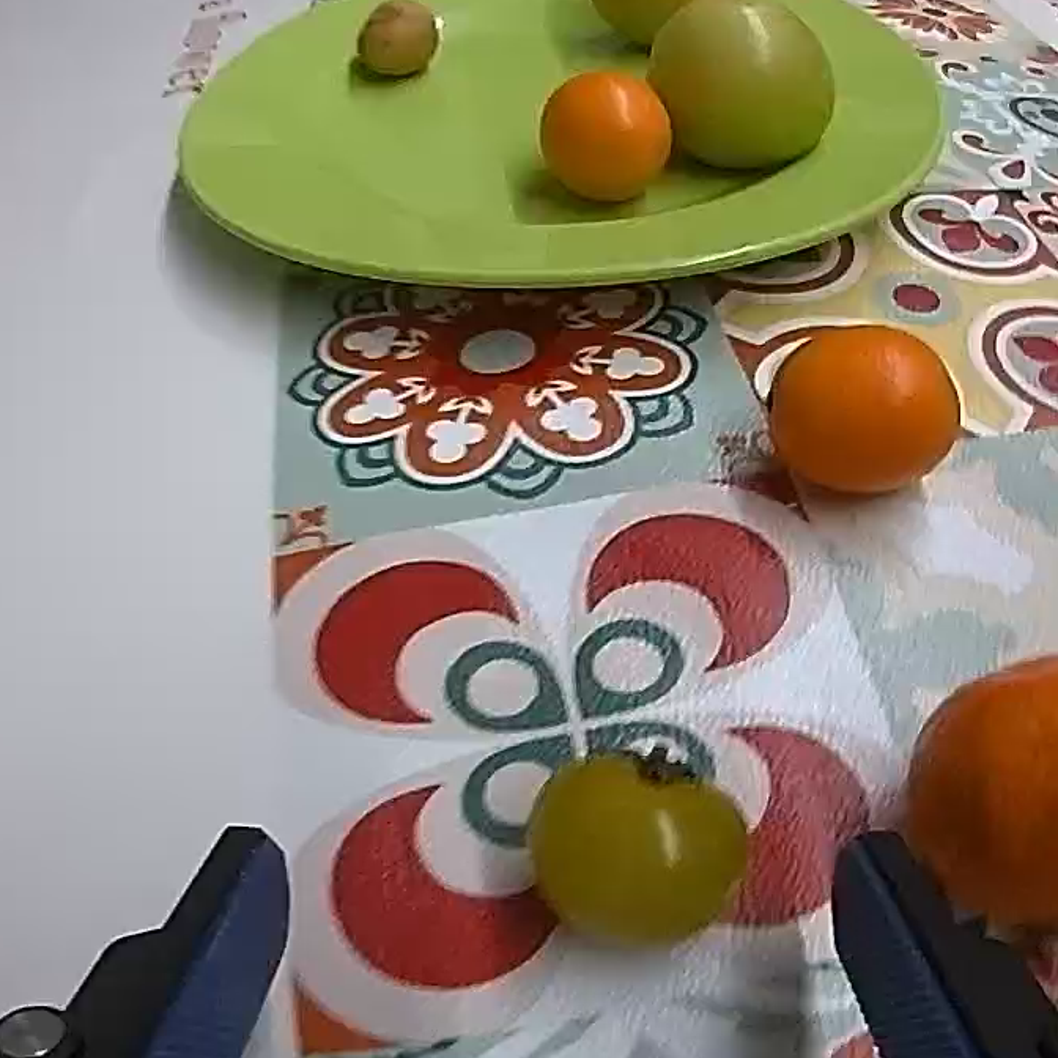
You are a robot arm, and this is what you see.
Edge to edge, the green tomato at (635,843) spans 2.8 cm.
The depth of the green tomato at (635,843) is 11.8 cm.
